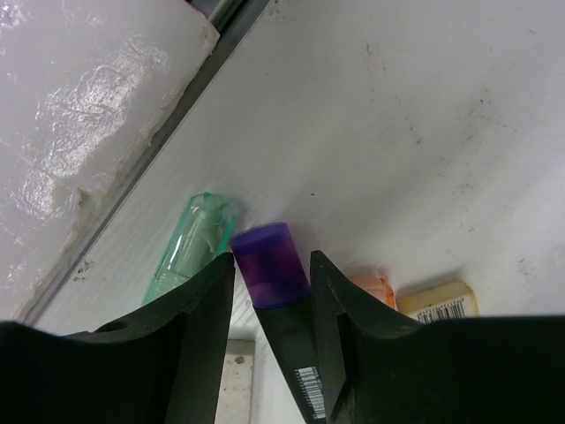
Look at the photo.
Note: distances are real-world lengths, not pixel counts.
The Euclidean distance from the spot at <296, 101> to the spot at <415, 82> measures 0.048 m.
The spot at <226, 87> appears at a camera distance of 0.137 m.
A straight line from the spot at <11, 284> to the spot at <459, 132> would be 0.208 m long.
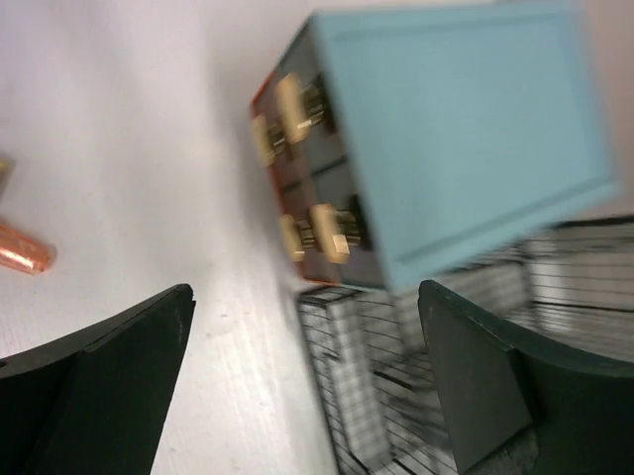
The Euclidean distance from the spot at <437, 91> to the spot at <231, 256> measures 0.205 m.
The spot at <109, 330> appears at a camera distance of 0.098 m.
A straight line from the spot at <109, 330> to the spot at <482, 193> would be 0.235 m long.
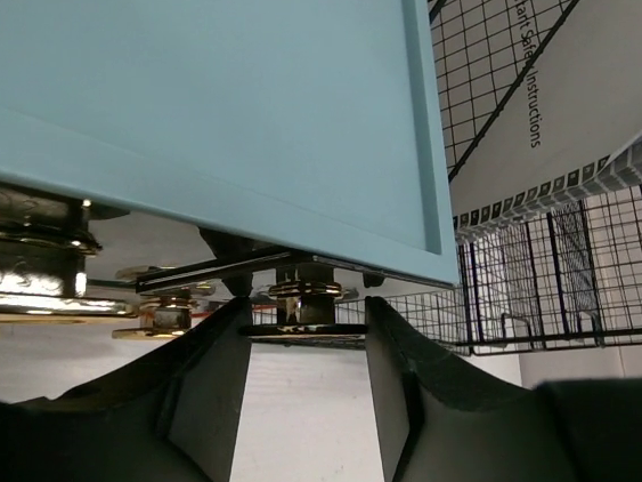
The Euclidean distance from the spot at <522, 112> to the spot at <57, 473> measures 0.275 m.
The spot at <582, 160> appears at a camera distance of 0.221 m.
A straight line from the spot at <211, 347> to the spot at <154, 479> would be 0.035 m long.
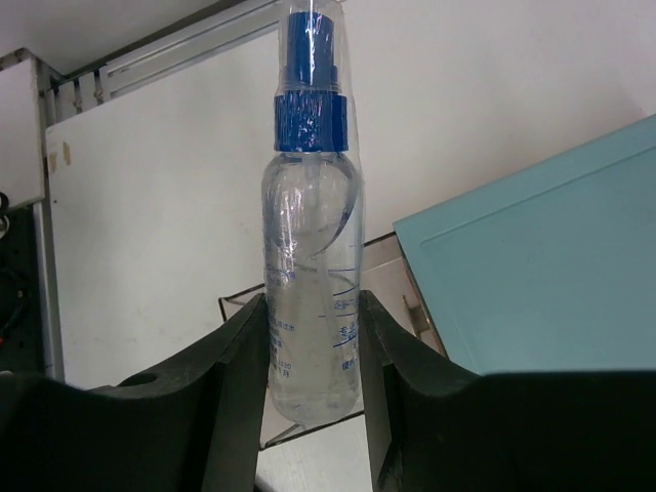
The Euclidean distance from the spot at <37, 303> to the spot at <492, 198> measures 0.435 m.
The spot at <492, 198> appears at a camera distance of 0.188 m.
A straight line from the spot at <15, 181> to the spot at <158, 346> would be 0.266 m long.
